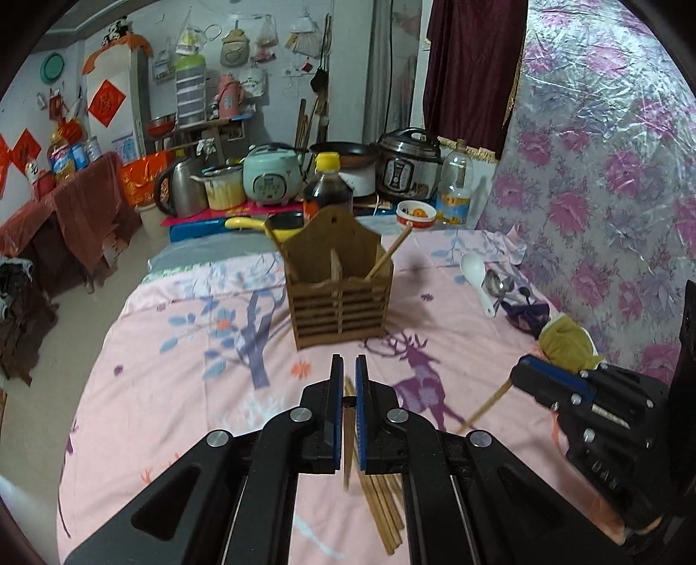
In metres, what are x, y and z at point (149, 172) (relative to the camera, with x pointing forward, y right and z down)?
(1.337, -1.402, -0.863)

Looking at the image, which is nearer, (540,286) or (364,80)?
(540,286)

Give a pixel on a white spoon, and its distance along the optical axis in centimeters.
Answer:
(479, 274), 56.1 centimeters

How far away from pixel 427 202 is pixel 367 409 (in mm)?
1026

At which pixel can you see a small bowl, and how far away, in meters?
(416, 215), 0.764 meters

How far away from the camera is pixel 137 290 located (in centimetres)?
49.2

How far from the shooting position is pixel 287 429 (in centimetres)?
7.3

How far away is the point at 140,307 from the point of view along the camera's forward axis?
453 millimetres

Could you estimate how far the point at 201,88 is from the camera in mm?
1289

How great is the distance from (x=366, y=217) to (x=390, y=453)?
0.831 metres

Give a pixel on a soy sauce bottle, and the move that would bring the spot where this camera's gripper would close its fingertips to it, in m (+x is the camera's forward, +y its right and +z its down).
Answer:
[326,187], offset (0.224, -0.031, -0.187)

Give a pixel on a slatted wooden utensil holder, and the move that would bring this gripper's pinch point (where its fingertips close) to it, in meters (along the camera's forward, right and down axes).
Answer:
(339, 283), offset (0.221, -0.012, -0.051)

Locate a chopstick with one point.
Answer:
[483, 411]

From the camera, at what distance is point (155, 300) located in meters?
0.472

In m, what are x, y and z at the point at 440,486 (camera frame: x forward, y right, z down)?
(0.049, 0.022, 0.046)

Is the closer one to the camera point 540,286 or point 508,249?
point 540,286

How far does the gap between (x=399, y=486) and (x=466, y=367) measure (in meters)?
0.207

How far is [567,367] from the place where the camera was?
1.085 feet

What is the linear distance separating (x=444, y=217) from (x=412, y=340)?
0.514 meters

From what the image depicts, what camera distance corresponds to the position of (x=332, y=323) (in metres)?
0.392

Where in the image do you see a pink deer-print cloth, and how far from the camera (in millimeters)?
(196,348), 379 millimeters

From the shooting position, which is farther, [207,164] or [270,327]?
[207,164]

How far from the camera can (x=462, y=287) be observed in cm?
54.4
